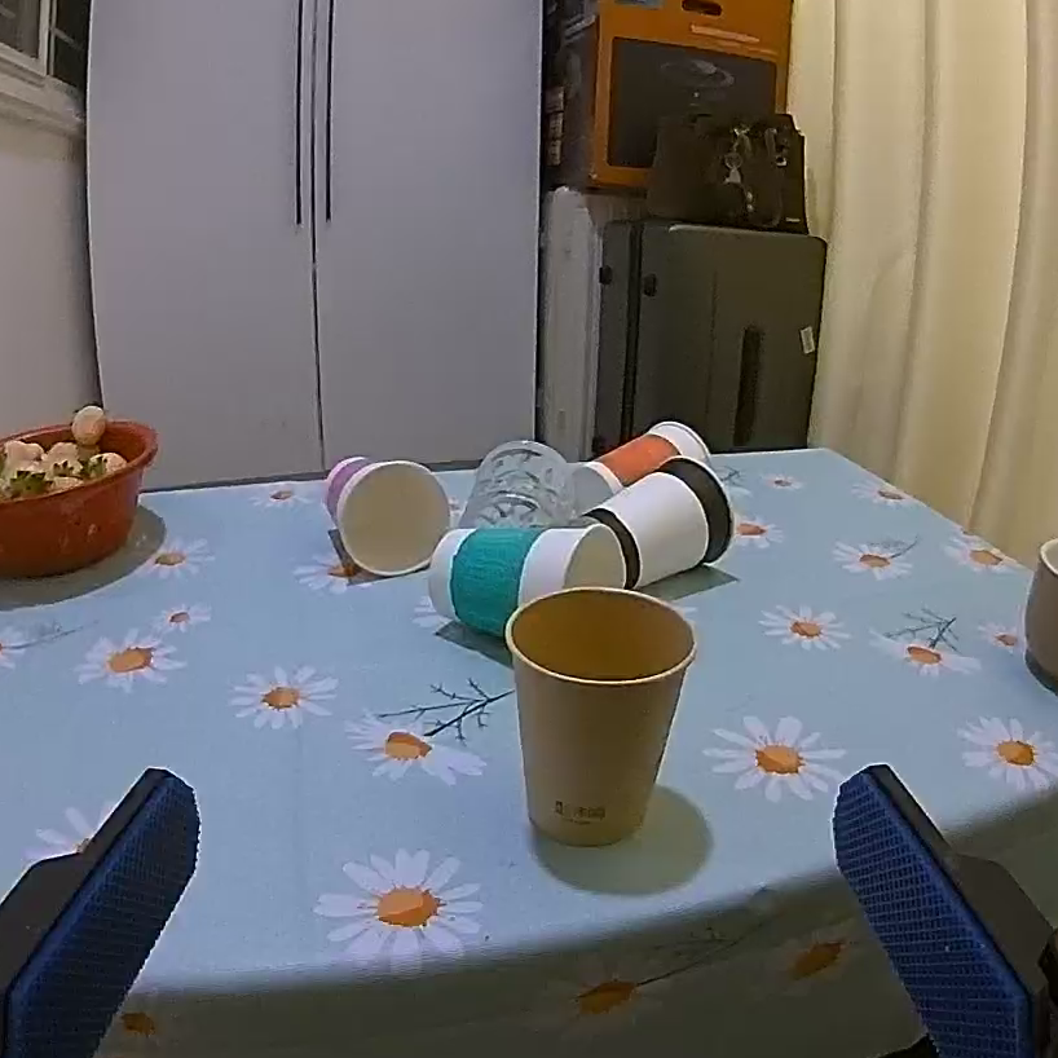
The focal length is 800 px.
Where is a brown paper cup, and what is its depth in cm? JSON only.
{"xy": [600, 710], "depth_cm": 26.9}
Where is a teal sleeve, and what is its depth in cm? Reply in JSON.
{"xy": [490, 578], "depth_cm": 42.1}
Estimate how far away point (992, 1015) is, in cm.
6.2
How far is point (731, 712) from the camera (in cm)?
39.2
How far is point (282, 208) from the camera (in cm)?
154.6
